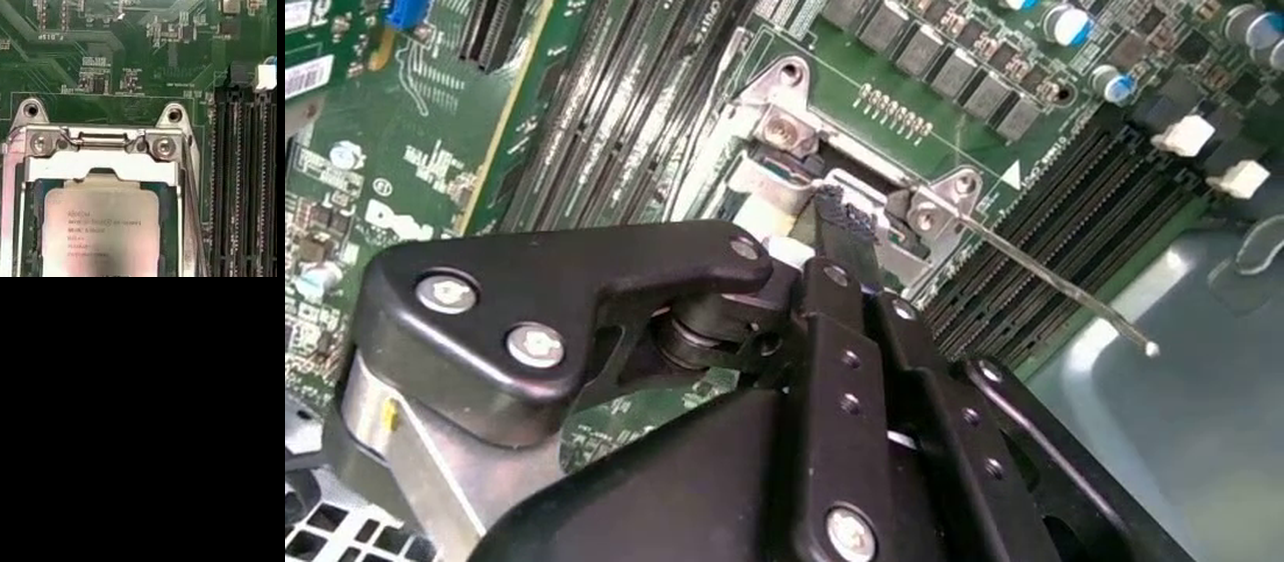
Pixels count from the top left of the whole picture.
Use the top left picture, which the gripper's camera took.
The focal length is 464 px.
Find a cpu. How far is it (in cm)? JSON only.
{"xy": [101, 234], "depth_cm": 17.1}
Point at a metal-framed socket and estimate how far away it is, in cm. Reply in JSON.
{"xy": [19, 222], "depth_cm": 17.6}
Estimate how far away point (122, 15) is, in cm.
18.2
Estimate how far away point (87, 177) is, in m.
0.172
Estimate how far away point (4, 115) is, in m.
0.179
